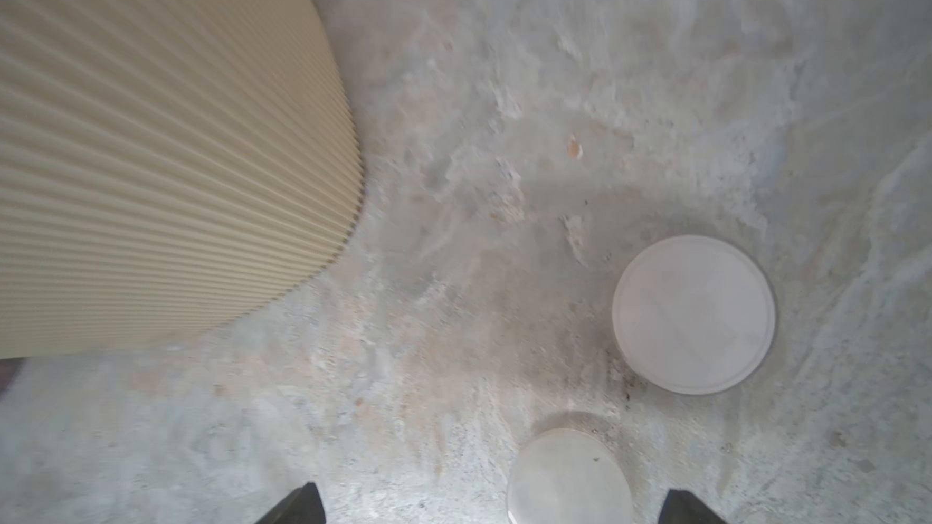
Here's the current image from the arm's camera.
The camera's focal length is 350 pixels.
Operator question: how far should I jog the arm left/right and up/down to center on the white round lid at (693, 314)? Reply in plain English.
3.7 inches right and 0.4 inches up to line up with the white round lid at (693, 314).

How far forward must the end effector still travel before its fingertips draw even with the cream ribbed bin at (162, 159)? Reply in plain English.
Roughly 2.0 inches.

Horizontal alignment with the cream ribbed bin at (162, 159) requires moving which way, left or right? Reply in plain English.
The answer is left.

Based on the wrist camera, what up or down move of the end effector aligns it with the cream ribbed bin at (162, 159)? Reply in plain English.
Target offset 3.0 inches up.

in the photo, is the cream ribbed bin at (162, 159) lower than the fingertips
No.

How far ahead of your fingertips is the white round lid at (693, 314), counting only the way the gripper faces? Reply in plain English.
Around 3.3 inches to go.

